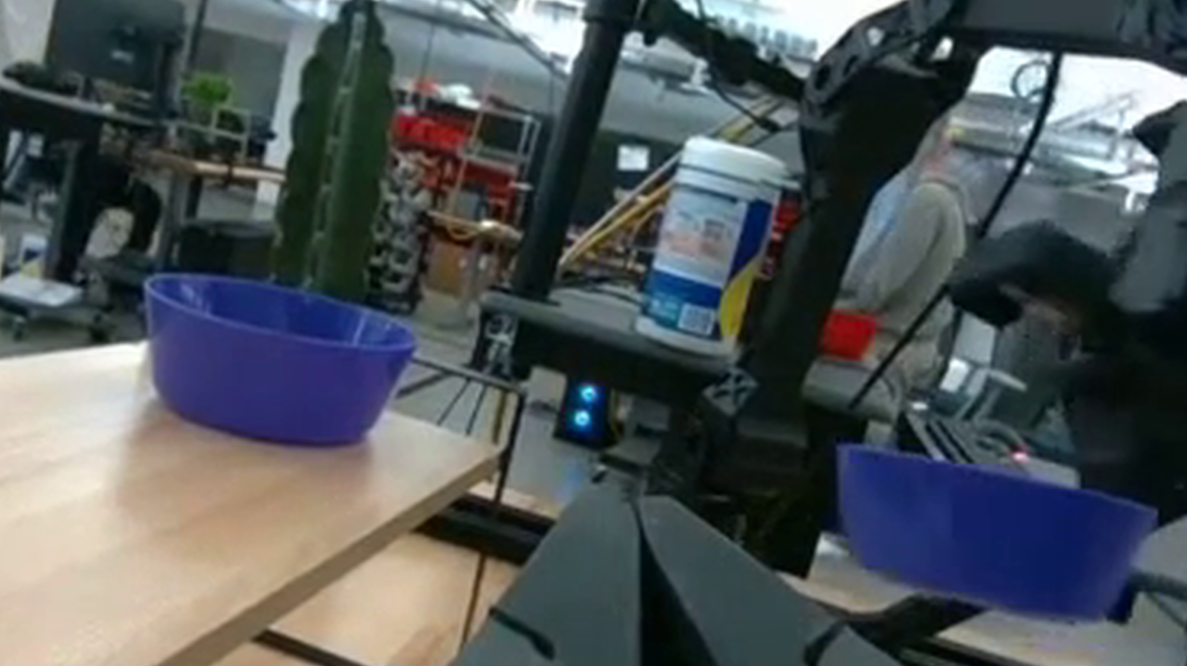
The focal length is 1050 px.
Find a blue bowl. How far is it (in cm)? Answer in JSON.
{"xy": [278, 361], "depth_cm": 43.2}
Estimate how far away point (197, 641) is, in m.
0.27
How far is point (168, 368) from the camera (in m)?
0.44
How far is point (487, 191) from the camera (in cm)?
393.5
